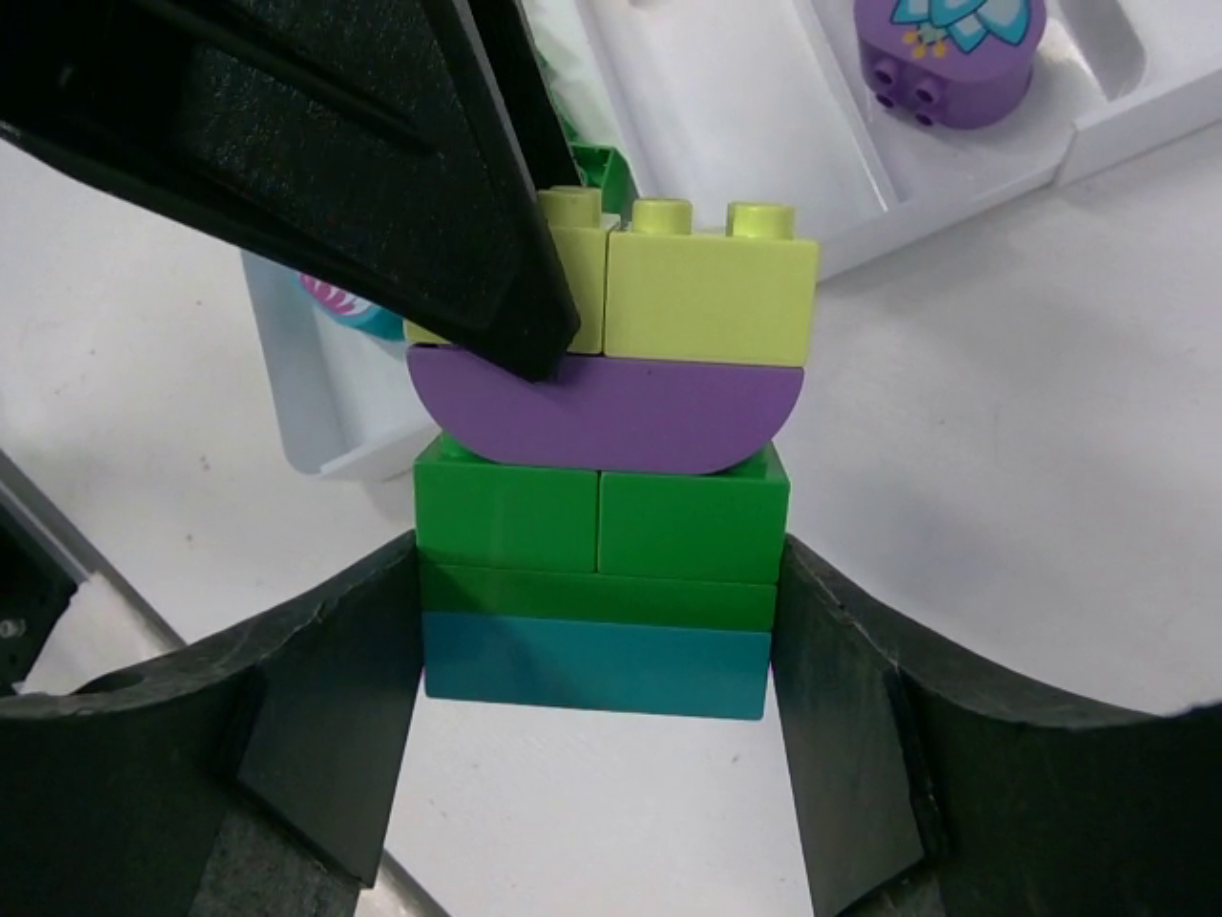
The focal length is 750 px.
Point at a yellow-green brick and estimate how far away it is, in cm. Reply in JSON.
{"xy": [701, 297], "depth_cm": 11.4}
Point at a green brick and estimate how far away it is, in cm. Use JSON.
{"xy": [676, 526], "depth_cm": 12.7}
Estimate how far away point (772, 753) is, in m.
0.282
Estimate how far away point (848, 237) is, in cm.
25.2
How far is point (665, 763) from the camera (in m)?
0.296
